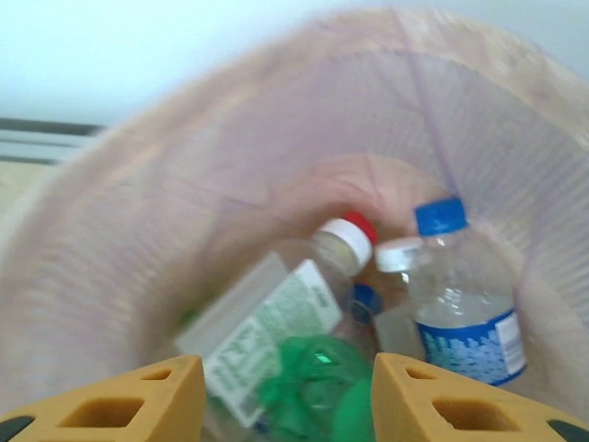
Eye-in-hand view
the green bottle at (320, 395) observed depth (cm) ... 22
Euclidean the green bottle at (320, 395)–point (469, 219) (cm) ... 14
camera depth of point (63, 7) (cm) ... 41
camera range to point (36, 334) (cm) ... 15
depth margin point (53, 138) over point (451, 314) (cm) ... 30
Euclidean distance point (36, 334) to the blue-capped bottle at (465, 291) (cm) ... 22
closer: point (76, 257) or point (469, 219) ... point (76, 257)
